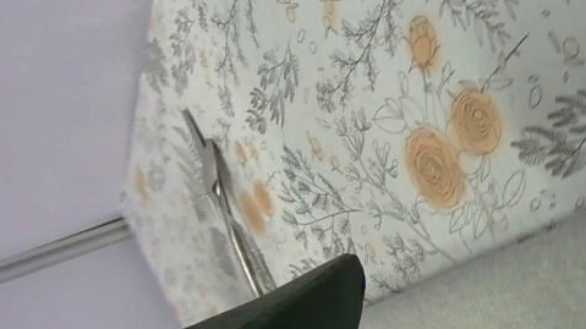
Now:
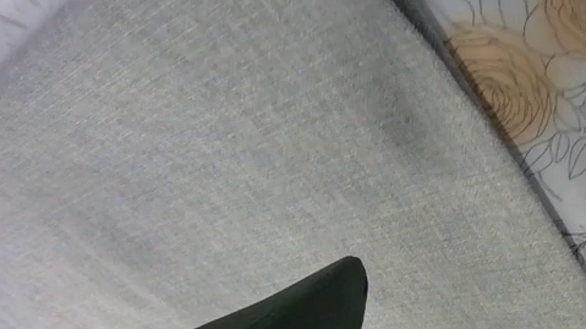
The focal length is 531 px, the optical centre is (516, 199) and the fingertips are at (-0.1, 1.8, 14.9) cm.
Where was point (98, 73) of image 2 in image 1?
[499, 304]
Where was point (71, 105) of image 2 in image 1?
[470, 318]
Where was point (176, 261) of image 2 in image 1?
out of view
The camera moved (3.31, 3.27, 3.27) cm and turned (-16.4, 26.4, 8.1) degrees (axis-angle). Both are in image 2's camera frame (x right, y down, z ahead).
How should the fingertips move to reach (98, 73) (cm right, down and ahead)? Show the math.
Same point in image 1: (499, 304)
Lens distortion: small
With the camera's turn undone = (499, 304) rotated by (16.4, -26.4, -8.1) degrees = (239, 172)
Shift in x = 239 − 98 = 141 px
Pixels from centre = 239 − 516 = -277 px
Depth = (focal length × move right − pixels from centre × move ahead) / shift = (531 × 3.31 − (-277) × 3.27) / 141 = (1757.61 − (-905.79)) / 141 = 2663.4 / 141 = 18.9 cm
Right of the camera ≈ -15.1 cm
Down from the camera ≈ -4.5 cm
Offset = (right, down, depth) − fingertips = (-15.1, -4.5, 18.9) − (-0.1, 1.8, 14.9) = (-15.0, -6.3, 4.0) cm
Between the fingers? no
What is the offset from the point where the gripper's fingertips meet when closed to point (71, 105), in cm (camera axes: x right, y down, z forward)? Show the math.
Same point in image 1: (470, 318)
Lens distortion: small
With the camera's turn undone = (470, 318) rotated by (16.4, -26.4, -8.1) degrees = (206, 193)
Shift in x = 206 − 71 = 135 px
Pixels from centre = 206 − 516 = -310 px
Depth = (focal length × move right − pixels from centre × move ahead) / shift = (531 × 3.31 − (-310) × 3.27) / 135 = (1757.61 − (-1013.7)) / 135 = 2771.31 / 135 = 20.5 cm
Right of the camera ≈ -17.4 cm
Down from the camera ≈ -3.7 cm
Offset = (right, down, depth) − fingertips = (-17.4, -3.7, 20.5) − (-0.1, 1.8, 14.9) = (-17.3, -5.5, 5.6) cm
Between the fingers? no
